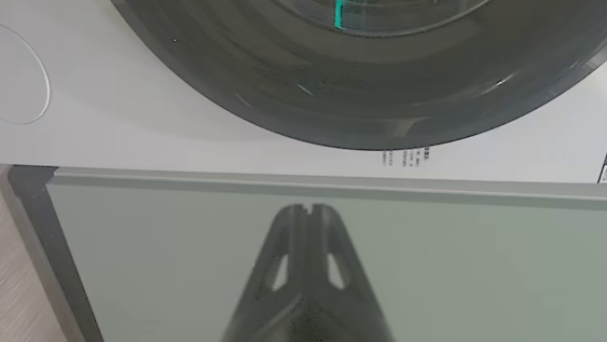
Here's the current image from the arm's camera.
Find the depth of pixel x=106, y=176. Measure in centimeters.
Approx. 65.8 cm.
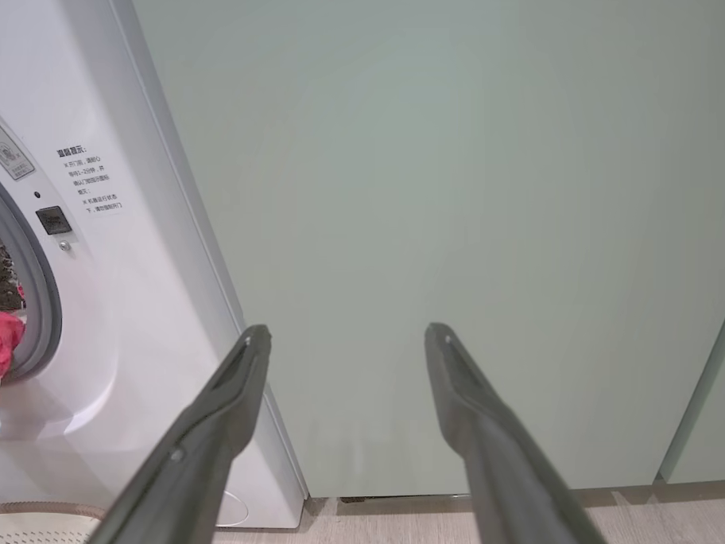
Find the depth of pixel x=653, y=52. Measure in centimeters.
Approx. 24.5 cm.
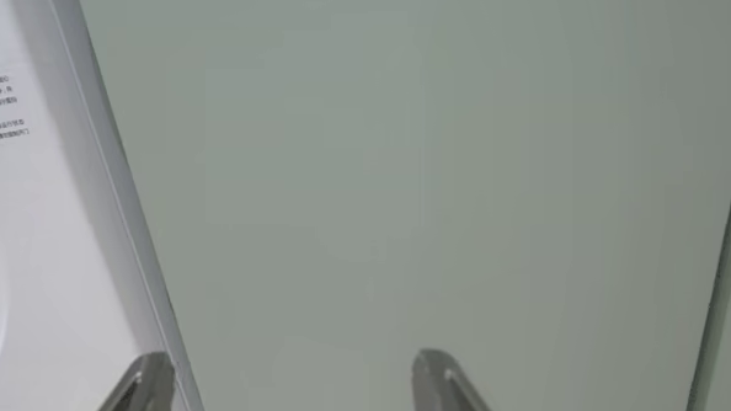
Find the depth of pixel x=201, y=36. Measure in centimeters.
Approx. 39.8 cm.
